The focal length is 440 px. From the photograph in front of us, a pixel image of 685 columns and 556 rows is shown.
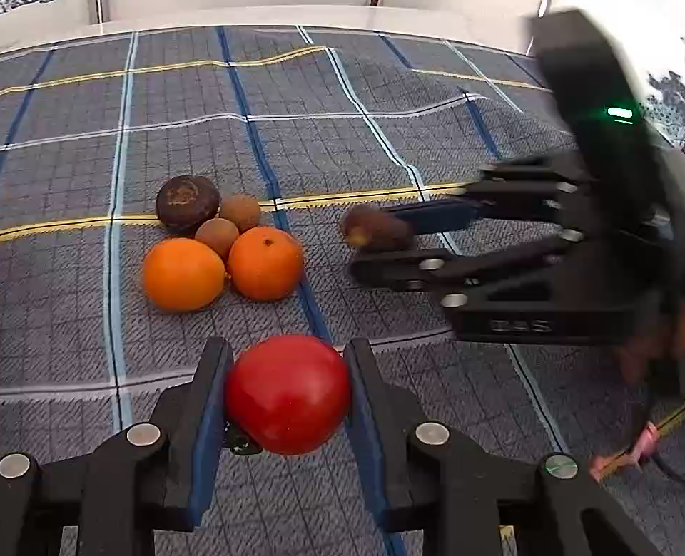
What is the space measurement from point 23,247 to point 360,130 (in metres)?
0.268

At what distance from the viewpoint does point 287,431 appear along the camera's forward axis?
0.096m

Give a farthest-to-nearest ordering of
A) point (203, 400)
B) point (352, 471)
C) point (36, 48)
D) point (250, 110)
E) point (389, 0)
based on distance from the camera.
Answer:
point (389, 0)
point (36, 48)
point (250, 110)
point (352, 471)
point (203, 400)

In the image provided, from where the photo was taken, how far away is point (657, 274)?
0.131 meters

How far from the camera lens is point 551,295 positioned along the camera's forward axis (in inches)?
5.85

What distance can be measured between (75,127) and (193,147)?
4.35 inches

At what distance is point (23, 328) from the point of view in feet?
0.608

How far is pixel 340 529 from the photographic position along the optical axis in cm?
16.1

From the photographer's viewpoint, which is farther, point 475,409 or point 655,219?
point 475,409

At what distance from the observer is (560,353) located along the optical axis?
239mm

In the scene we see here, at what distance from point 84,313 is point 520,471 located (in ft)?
0.680

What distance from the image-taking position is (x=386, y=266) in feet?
0.679

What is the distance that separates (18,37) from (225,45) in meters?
0.403

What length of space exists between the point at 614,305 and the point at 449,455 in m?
0.097

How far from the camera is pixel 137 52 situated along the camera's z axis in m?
0.391

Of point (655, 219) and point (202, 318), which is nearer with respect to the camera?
point (655, 219)

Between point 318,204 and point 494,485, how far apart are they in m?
0.232

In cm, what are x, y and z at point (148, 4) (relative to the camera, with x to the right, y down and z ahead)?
(-30.1, -43.6, 55.5)

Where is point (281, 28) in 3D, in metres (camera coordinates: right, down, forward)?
(-0.070, -0.310, 0.482)

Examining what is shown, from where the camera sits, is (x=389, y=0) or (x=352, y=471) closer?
(x=352, y=471)

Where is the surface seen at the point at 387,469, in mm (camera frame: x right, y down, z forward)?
(9, 35, 75)

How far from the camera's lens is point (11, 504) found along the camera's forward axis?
0.165 feet

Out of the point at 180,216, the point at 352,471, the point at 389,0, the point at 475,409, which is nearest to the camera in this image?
the point at 352,471
